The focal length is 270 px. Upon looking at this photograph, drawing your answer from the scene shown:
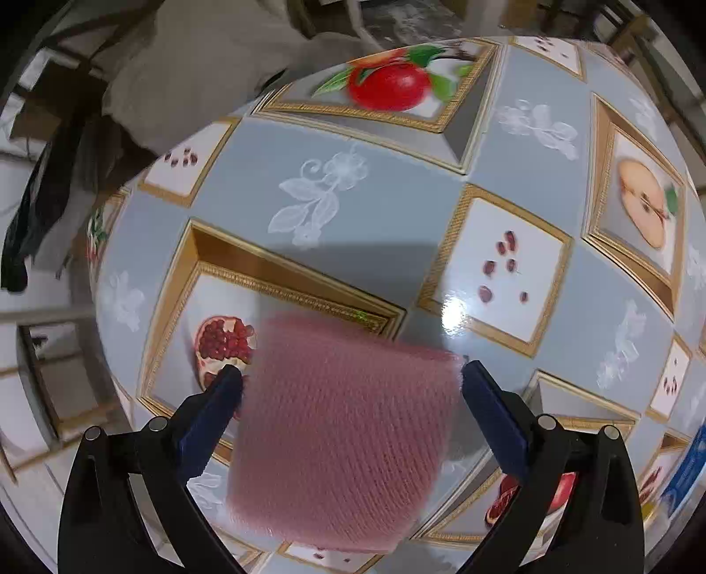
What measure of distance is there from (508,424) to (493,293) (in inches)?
2.92

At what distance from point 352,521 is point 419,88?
9.25 inches

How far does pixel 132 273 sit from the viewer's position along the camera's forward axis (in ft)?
0.506

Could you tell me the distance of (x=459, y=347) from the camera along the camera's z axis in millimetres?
128

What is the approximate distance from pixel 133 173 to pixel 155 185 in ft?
0.162

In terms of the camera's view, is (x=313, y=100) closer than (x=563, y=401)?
No

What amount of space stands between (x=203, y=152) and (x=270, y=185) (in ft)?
0.223

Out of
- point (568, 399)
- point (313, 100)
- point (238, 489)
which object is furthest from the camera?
point (313, 100)

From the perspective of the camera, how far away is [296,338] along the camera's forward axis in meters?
0.106

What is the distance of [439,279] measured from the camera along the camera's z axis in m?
0.130

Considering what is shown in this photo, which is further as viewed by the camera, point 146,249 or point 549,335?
point 146,249

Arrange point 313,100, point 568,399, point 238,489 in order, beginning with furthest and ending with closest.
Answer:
point 313,100, point 568,399, point 238,489

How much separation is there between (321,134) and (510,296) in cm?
13.9

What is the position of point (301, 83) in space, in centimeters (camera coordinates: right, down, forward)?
(-3.3, -14.6, 14.6)

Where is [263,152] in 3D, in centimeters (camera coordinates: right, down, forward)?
(-5.2, -8.5, 14.6)

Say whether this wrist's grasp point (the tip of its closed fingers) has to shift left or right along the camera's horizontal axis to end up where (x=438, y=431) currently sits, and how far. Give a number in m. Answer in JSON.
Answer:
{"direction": "right", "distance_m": 0.035}

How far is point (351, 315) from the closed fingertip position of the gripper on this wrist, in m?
0.025

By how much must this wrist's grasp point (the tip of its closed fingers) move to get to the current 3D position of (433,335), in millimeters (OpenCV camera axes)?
(41, -15, 1)

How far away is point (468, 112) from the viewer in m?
0.127

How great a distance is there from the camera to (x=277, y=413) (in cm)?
9.6

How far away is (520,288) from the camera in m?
0.123

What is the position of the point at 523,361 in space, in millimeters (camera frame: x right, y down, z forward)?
(94, 37, 122)

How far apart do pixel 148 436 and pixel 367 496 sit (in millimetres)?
83

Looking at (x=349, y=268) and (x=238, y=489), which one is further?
(x=349, y=268)

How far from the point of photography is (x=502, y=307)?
0.124 meters

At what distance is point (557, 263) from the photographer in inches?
4.68

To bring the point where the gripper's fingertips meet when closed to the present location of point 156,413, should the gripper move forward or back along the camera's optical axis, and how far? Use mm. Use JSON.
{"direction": "forward", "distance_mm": 22}
